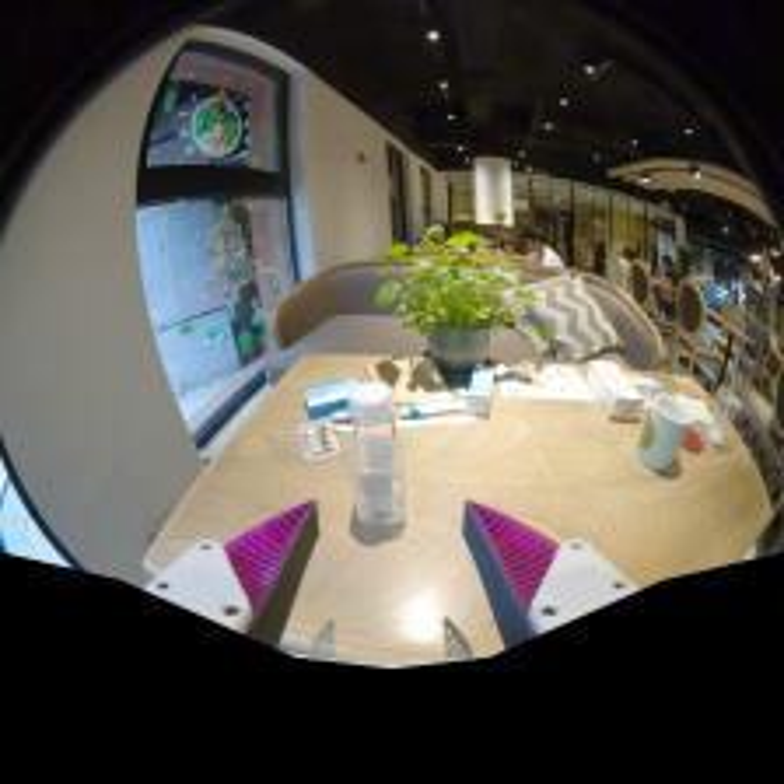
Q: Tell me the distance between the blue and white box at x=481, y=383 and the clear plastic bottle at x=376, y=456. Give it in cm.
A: roughly 30.3cm
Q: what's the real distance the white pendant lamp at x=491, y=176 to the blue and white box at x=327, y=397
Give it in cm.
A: Estimated: 531.2cm.
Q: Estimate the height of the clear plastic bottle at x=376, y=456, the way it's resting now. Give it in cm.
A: It's 16.2cm tall.
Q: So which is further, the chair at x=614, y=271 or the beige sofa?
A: The chair, it's more distant.
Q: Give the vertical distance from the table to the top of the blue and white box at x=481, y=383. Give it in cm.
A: Its top is 4.1cm up.
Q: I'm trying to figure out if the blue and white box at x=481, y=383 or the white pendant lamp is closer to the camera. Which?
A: The nearer one is the blue and white box.
